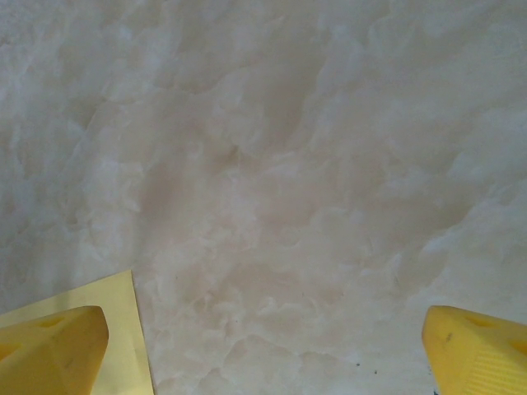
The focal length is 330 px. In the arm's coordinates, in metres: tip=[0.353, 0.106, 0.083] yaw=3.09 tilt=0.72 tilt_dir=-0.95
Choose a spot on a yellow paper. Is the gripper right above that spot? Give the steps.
Yellow paper: at (125, 370)
Going straight down, the gripper lands at: (337, 285)
Error right in the image ~ -0.149 m
Error up in the image ~ -0.069 m
Image right, in the arm's axes = (cos(yaw), sin(yaw)) = (cos(3.09), sin(3.09)) = (-0.999, 0.052)
Image up, in the arm's axes = (-sin(yaw), cos(yaw)) = (-0.052, -0.999)
Move = error right * image right + error up * image up = -0.149 * (-0.999, 0.052) + (-0.069) * (-0.052, -0.999) = (0.152, 0.061) m
Target = tip + move = (0.353, 0.106) + (0.152, 0.061) = (0.505, 0.167) m
Distance to move = sqrt(0.152**2 + 0.061**2) = 0.164 m
Lined up (within 0.02 m)? 0.164 >= 0.02, so no
